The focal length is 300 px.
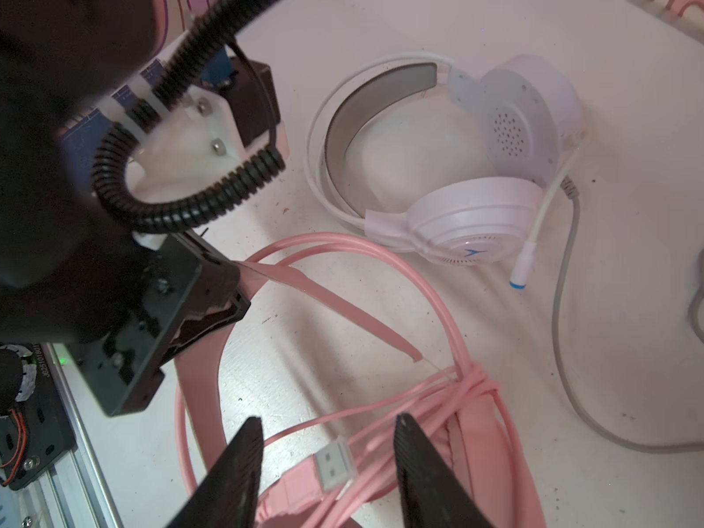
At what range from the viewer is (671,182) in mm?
287

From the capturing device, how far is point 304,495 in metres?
0.115

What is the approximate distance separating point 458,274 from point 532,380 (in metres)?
0.100

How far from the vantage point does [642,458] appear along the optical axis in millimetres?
242

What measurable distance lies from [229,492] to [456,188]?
19.2cm

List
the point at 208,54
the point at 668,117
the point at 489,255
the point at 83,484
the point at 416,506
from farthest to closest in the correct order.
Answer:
the point at 668,117
the point at 83,484
the point at 489,255
the point at 208,54
the point at 416,506

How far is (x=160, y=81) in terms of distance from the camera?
0.345ft

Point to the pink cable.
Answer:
(426, 397)

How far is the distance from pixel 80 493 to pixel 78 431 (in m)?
0.054

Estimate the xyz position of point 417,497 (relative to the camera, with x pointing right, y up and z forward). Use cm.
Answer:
(1.7, -5.7, 7.9)

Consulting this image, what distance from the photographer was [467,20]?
34.9 cm

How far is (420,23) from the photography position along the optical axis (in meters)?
0.355

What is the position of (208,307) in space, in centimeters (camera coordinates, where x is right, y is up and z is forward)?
(-6.2, -1.7, 12.2)

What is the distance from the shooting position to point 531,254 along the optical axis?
18.9cm

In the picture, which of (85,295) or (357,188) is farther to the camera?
(357,188)

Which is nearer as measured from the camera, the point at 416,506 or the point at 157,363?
the point at 416,506

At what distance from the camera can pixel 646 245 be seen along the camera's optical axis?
0.907 ft

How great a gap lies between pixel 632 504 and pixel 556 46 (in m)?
0.392

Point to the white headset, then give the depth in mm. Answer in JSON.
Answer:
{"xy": [467, 219], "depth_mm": 201}
